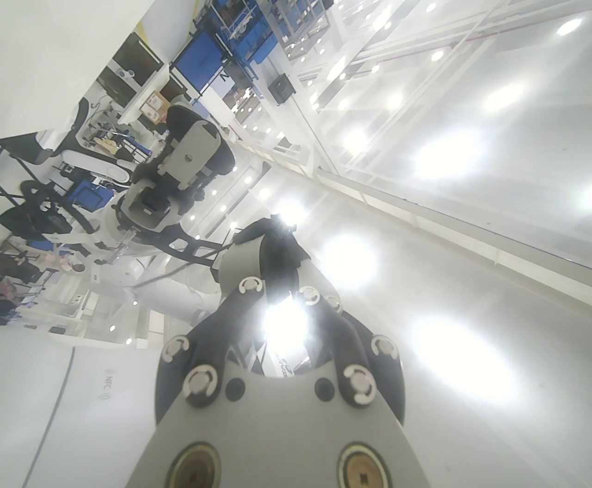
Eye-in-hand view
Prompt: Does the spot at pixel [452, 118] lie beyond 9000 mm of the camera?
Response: no

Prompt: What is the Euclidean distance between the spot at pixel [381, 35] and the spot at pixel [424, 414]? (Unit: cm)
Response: 739.1 cm

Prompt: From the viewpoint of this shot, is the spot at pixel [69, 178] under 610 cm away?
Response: yes

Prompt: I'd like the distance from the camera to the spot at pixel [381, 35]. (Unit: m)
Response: 4.918 m

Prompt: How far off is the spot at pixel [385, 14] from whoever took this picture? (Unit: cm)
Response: 451.8 cm

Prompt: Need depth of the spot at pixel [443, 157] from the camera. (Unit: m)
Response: 3.469 m

